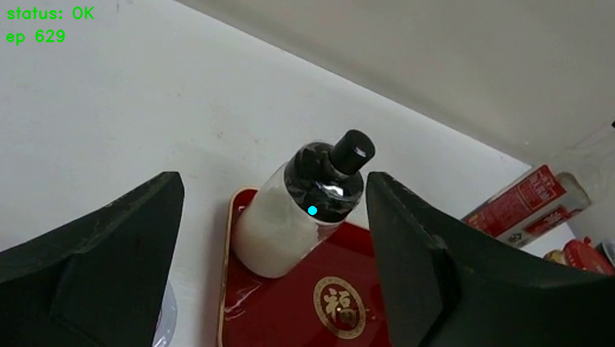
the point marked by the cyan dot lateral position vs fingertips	2.3 cm right
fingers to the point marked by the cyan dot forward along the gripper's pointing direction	8.0 cm
